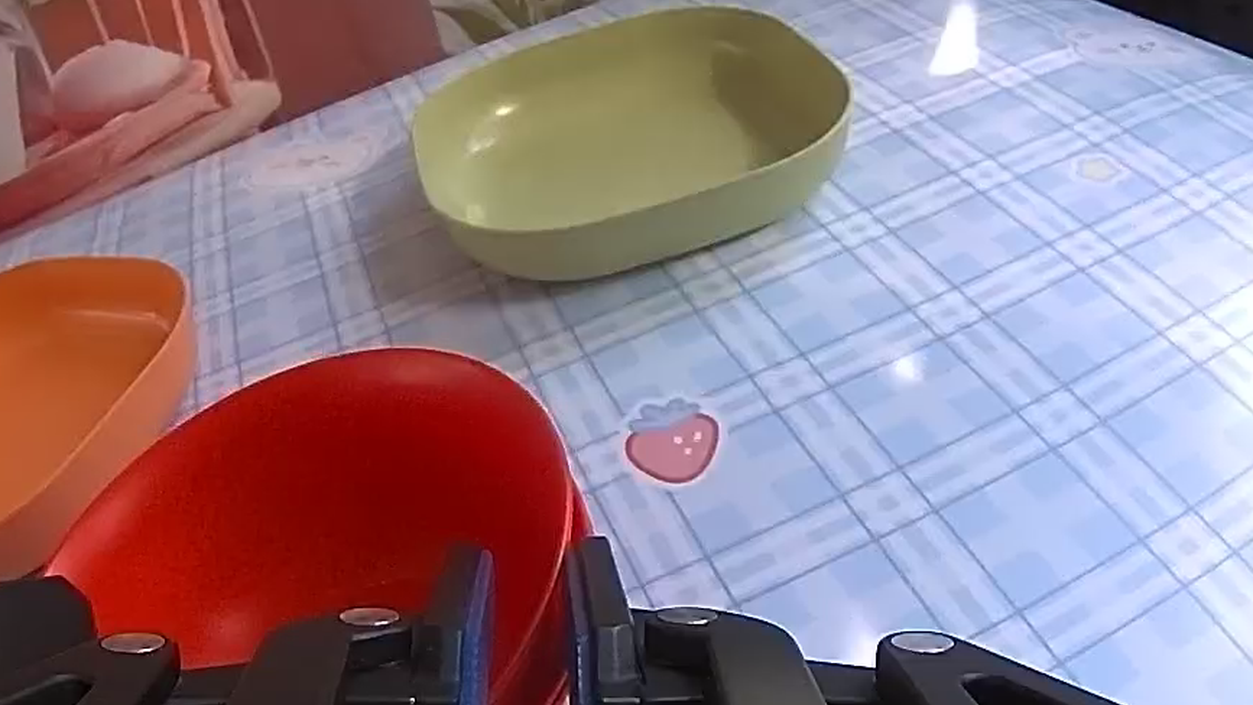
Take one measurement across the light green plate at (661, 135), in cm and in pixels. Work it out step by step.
True span ≈ 14.9 cm
Edges: (429, 201), (846, 79)
Apparent span = √((846 − 429)² + (201 − 79)²) = 434 px
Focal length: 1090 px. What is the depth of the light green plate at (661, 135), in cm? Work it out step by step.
Distance from the camera = focal length × true span / apparent span = 1090 × 14.9 / 434 = 37.4 cm
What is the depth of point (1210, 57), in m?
0.377
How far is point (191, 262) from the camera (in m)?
0.434
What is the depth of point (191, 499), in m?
0.203
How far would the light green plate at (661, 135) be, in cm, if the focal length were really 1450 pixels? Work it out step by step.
Distance from the camera = focal length × true span / apparent span = 1450 × 14.9 / 434 = 49.8 cm
